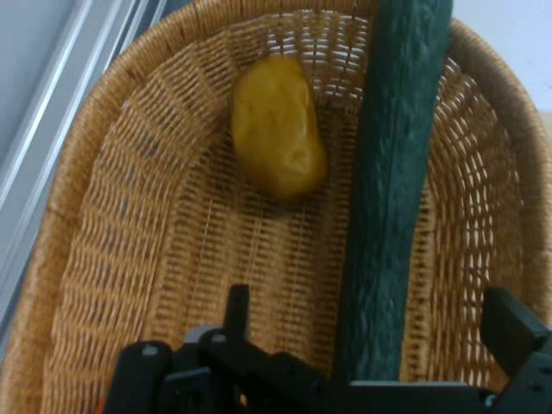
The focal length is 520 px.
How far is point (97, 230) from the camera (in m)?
0.313
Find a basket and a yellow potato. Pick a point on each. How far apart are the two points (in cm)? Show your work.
Basket: pixel (111, 197), depth ≈ 32.1 cm
Yellow potato: pixel (277, 129), depth ≈ 31.4 cm
Difference in the image plane ≈ 10.9 cm
Depth difference = 32.1 − 31.4 = 0.7 cm
Total distance = √(difference in the image plane² + depth difference²) = √(10.9² + 0.7²) = 10.9 cm
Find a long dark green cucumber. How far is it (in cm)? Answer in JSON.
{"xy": [393, 191], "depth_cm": 26.8}
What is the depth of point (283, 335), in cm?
31.8
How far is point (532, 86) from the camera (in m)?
0.355
